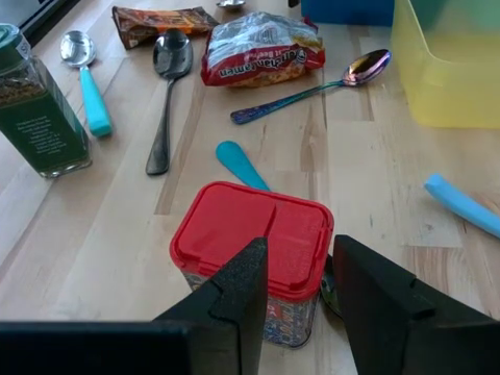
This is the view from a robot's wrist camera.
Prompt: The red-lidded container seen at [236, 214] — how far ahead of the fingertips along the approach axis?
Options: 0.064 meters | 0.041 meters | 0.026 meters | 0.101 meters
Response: 0.041 meters

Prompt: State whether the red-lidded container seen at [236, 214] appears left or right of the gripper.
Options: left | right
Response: left

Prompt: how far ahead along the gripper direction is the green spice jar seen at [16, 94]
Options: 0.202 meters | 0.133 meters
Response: 0.133 meters

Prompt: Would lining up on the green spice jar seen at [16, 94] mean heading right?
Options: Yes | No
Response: No

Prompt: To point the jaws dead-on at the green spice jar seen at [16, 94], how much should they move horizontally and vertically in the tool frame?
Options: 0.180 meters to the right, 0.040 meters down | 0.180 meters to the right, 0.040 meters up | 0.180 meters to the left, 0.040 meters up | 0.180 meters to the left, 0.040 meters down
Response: 0.180 meters to the left, 0.040 meters up

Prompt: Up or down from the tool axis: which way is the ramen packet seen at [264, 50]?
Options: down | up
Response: up

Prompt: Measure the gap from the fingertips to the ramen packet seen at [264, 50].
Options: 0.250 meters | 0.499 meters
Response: 0.250 meters

